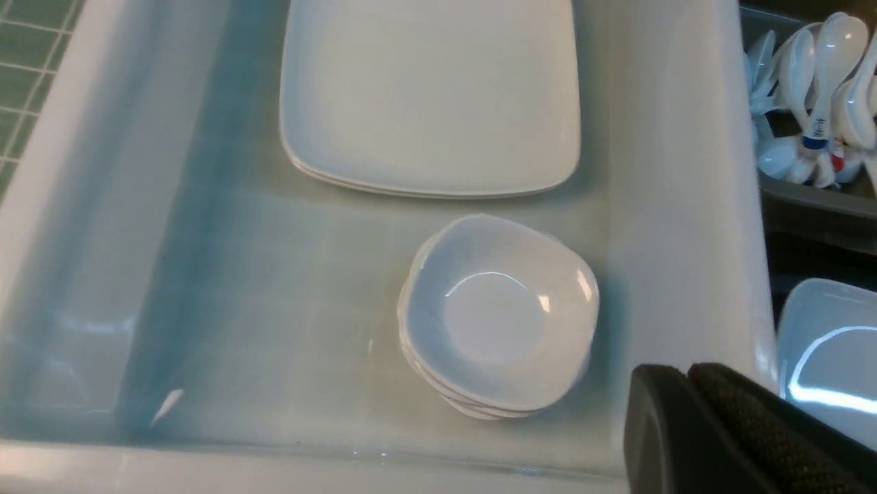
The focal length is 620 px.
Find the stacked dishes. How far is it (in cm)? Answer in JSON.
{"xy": [497, 311], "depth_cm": 42.7}
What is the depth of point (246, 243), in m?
0.453
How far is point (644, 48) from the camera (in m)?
0.489
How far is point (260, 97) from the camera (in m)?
0.499
